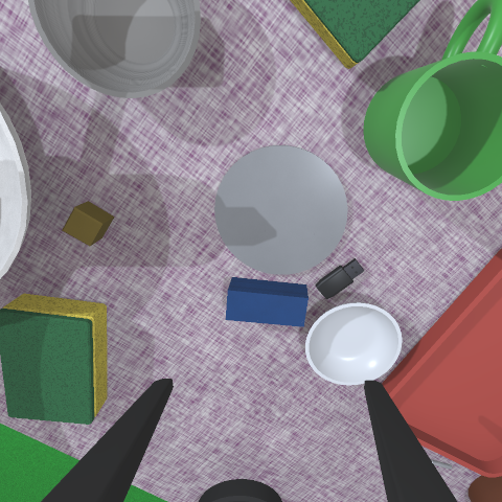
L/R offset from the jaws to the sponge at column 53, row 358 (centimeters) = left: 17.3
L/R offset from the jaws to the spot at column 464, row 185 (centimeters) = right: 10.4
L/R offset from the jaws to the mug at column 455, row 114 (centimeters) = right: 11.7
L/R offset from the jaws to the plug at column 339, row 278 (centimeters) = right: 4.1
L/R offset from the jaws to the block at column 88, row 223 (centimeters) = left: 13.3
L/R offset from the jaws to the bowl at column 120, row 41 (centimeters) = left: 9.9
